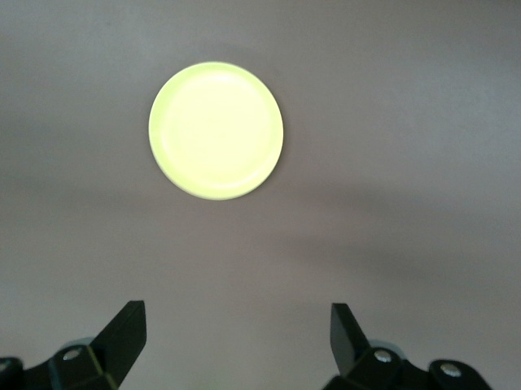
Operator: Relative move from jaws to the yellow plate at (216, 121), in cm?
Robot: left 5.0 centimeters, up 13.1 centimeters and forward 28.7 centimeters
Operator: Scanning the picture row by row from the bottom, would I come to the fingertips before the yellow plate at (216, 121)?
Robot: yes
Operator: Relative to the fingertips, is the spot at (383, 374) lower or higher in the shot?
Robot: lower
